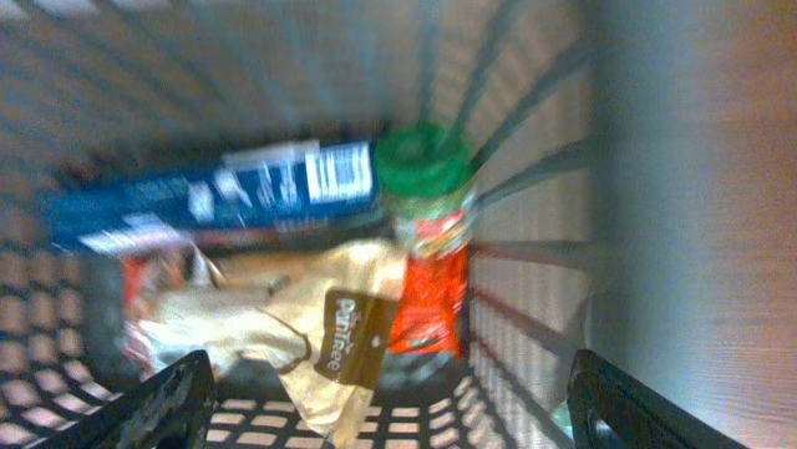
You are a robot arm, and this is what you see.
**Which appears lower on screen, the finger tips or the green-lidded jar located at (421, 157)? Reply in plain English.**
The finger tips are lower in the photo.

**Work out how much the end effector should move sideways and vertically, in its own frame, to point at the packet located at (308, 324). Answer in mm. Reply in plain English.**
It's 65 millimetres left and 122 millimetres down in the gripper's frame.

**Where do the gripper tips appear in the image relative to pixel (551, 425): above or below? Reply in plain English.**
In the image, the gripper tips are above pixel (551, 425).

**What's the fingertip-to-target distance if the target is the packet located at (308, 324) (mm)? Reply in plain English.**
That's about 218 millimetres.

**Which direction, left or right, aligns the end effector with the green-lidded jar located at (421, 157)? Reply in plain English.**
Right, I think.

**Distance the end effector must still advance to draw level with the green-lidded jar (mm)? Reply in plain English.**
206 millimetres from the fingertips.

